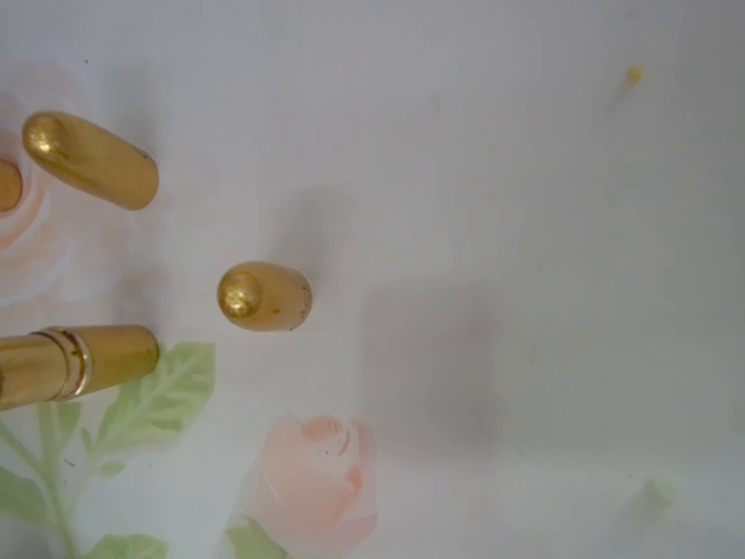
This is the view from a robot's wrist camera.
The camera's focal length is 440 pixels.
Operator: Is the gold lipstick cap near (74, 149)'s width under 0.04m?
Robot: yes
